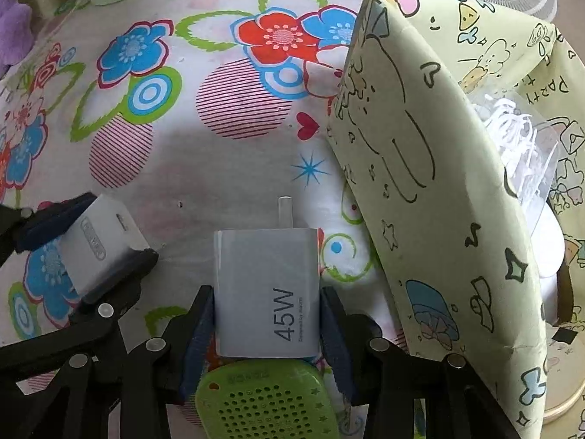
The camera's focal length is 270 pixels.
the green perforated speaker seen at <267, 417> depth (from camera) (centimetres): 11.6
the small white charger seen at <267, 270> aperture needed (centimetres): 4.4
closer to viewer the pale yellow cartoon-print fabric bin vs the small white charger seen at <267, 270>: pale yellow cartoon-print fabric bin
